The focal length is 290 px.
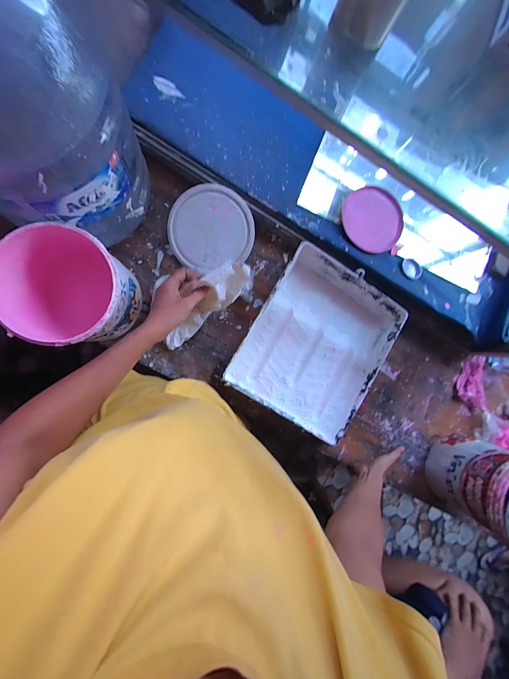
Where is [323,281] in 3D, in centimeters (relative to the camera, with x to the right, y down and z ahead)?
(16.0, -13.3, 67.4)

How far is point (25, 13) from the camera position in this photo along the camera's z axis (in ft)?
0.821

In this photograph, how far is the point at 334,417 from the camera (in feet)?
2.083

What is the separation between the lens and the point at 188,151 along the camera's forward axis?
0.600 meters

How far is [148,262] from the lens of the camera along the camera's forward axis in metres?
0.627

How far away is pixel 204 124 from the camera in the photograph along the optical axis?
24.34 inches

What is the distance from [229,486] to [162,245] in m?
0.533

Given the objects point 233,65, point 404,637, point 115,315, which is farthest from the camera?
point 233,65

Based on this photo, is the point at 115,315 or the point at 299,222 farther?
the point at 299,222

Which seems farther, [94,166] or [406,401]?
[406,401]

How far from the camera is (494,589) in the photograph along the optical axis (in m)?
1.601

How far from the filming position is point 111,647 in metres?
0.131

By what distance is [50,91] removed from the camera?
0.276 metres

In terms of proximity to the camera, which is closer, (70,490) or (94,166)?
(70,490)

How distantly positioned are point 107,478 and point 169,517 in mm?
50

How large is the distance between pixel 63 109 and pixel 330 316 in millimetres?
571

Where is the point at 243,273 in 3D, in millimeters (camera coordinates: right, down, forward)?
(-18, -113, 499)

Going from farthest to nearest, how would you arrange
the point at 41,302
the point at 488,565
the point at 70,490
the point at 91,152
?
1. the point at 488,565
2. the point at 41,302
3. the point at 91,152
4. the point at 70,490

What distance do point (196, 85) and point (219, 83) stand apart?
0.047 m

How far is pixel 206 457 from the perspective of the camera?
0.268 meters

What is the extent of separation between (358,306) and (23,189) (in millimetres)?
641

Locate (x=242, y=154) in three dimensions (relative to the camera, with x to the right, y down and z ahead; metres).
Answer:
(-0.025, -0.400, 0.628)

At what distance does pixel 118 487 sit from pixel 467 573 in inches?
86.28
